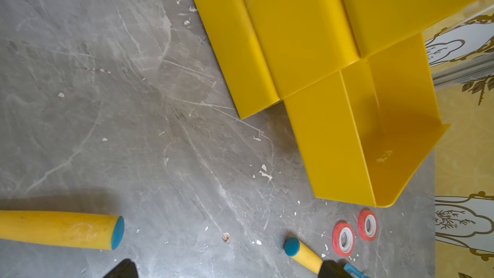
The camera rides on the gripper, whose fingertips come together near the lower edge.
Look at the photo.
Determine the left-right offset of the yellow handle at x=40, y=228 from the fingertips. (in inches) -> left 5.5 inches
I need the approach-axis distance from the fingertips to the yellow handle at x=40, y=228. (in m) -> around 0.045 metres
